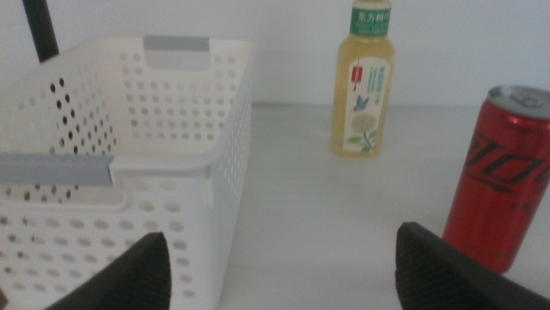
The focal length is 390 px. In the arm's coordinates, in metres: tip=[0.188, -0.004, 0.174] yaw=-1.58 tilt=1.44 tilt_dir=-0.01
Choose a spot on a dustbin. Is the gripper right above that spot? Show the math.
Dustbin: at (129, 164)
Where the gripper would land: below the picture
Offset right in the picture ≈ -0.080 m
Offset up in the picture ≈ 0.087 m
Picture right, in the arm's axes = (cos(yaw), sin(yaw)) = (cos(-1.58), sin(-1.58)) = (-0.009, -1.000)
Picture up, in the arm's axes = (-sin(yaw), cos(yaw)) = (1.000, -0.009)
Move = offset right × picture right + offset up × picture up = -0.080 × (-0.009, -1.000) + 0.087 × (1.000, -0.009) = (0.088, 0.079) m
Target = tip + move = (0.188, -0.004) + (0.088, 0.079) = (0.276, 0.075) m
Distance to move = √(0.088² + 0.079²) = 0.118 m
Lined up (within 0.02 m)? 0.118 ≥ 0.02, so no
